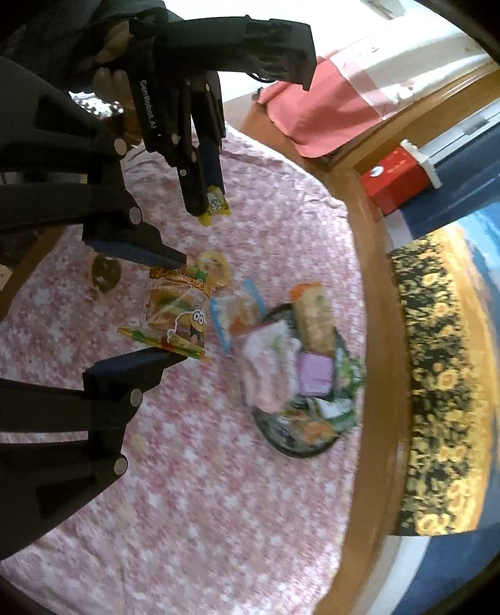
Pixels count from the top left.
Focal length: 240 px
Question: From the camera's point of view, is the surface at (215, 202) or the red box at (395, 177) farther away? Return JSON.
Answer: {"estimate": "red box at (395, 177)"}

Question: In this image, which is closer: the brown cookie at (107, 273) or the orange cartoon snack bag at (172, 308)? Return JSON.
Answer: {"estimate": "orange cartoon snack bag"}

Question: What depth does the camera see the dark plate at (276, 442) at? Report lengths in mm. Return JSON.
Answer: {"estimate_mm": 196}

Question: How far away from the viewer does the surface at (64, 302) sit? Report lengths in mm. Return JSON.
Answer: {"estimate_mm": 132}

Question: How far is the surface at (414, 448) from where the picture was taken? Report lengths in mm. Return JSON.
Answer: {"estimate_mm": 207}

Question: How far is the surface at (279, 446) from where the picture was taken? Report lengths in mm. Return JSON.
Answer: {"estimate_mm": 193}

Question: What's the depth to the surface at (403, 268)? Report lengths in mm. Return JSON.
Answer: {"estimate_mm": 360}

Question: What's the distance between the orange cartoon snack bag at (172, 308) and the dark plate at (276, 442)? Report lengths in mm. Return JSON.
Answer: {"estimate_mm": 167}

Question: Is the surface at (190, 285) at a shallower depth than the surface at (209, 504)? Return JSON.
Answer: {"estimate": true}

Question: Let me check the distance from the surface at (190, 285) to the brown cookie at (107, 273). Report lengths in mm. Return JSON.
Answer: {"estimate_mm": 90}

